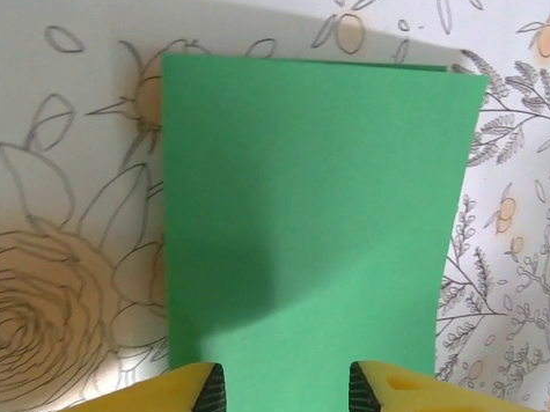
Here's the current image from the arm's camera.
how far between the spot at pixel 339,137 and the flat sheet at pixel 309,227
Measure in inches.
about 0.9 inches

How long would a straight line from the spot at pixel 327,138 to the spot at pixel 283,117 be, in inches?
about 0.5 inches

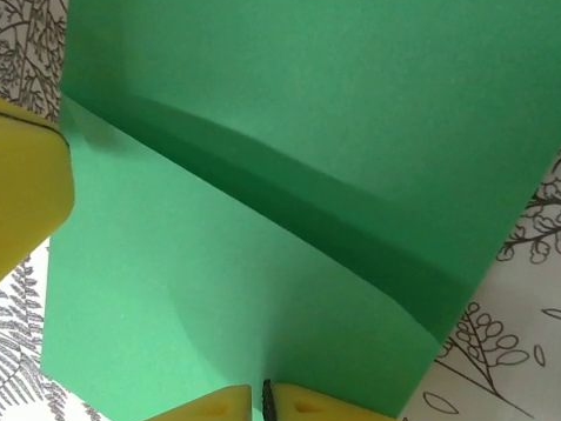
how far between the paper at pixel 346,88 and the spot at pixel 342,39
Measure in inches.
about 0.3 inches

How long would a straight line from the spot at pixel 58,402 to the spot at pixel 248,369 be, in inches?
about 3.3 inches

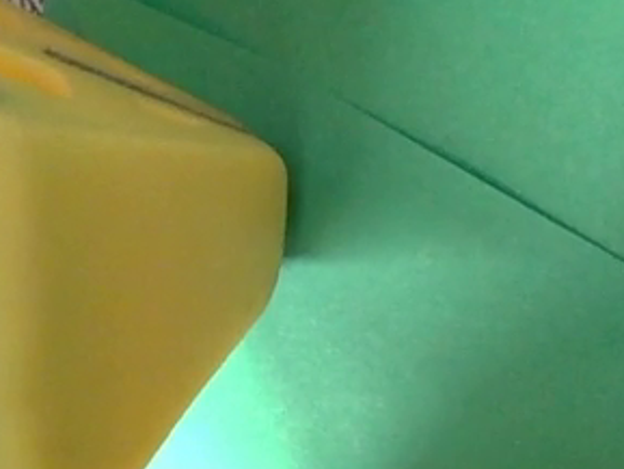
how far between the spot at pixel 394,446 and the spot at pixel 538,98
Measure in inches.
about 1.5 inches

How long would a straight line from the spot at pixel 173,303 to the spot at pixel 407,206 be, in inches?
about 0.9 inches

